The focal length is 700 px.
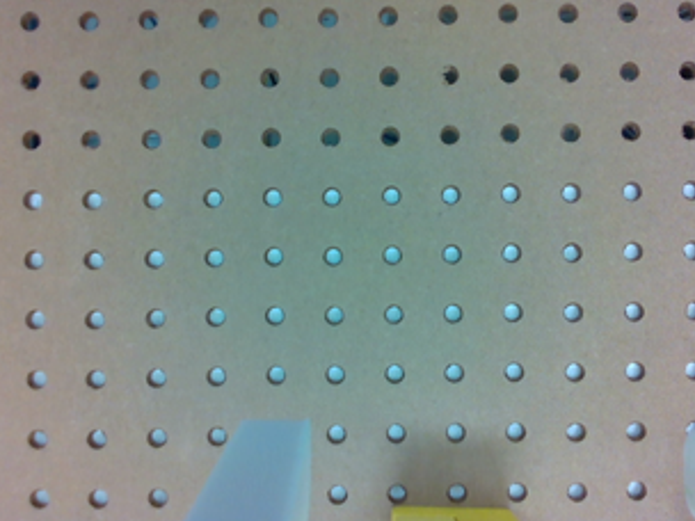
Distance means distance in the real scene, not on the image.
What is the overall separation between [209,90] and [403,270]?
112mm

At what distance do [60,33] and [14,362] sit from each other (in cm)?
13.9

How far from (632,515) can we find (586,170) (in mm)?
145

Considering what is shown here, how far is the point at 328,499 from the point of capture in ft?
0.972

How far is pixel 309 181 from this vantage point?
0.295m

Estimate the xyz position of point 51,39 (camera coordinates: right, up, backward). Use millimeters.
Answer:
(-124, 92, -296)

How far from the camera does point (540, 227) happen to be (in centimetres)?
29.5

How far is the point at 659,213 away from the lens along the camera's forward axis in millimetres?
295

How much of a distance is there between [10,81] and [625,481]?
30.7 centimetres

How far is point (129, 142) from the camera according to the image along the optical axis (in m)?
0.296

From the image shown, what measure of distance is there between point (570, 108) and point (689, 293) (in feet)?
0.301

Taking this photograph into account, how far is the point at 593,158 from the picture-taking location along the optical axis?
29.6cm

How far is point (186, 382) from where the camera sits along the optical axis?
11.65 inches

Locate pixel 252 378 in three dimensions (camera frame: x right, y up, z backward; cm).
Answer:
(-4.0, -5.0, -29.6)

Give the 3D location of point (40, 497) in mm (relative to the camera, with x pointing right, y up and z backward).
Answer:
(-129, -99, -296)

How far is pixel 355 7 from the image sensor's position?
29.6 cm

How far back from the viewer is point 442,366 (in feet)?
0.970

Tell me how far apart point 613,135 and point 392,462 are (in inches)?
6.52
